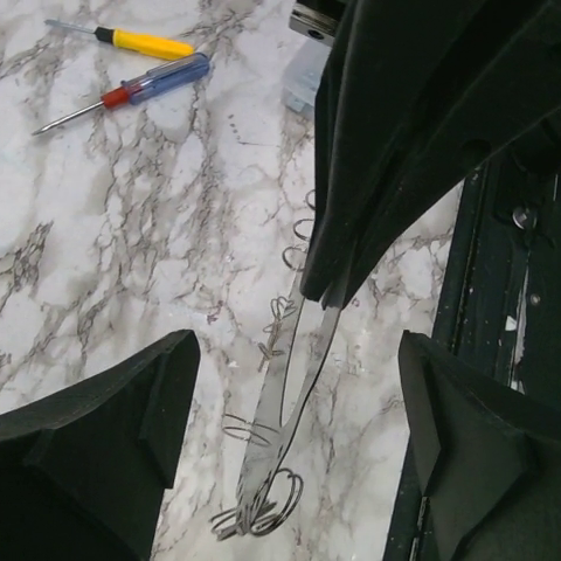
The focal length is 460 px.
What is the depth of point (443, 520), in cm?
10.8
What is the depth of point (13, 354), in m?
0.375
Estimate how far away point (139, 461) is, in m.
0.105
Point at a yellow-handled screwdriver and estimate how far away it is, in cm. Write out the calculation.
Position in the image: (159, 47)
Edges: (45, 22), (189, 54)
Size in the image = √((189 - 45)² + (54 - 22)²) = 148 px
Physical size ≈ 15.3 cm
Distance from the camera = focal length · physical size / size in the image = 460 · 15.3 / 148 = 47.6 cm
